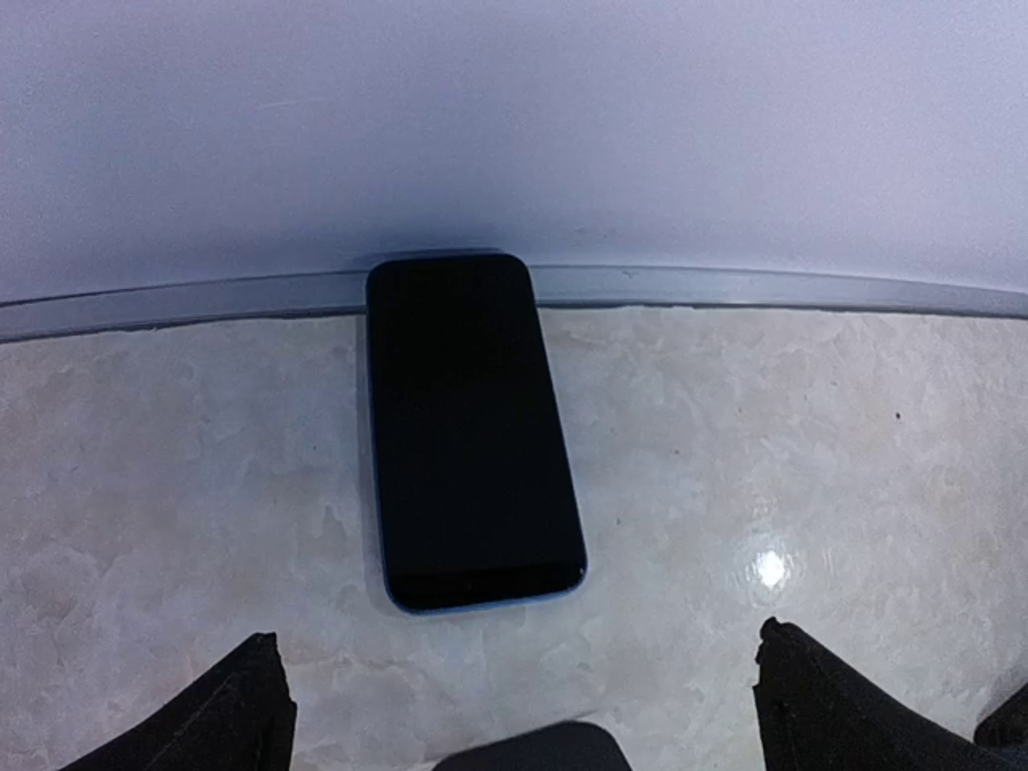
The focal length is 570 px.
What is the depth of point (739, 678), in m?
0.190
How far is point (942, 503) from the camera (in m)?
0.232
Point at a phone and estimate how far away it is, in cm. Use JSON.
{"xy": [479, 526], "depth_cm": 19.5}
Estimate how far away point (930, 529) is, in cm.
22.5
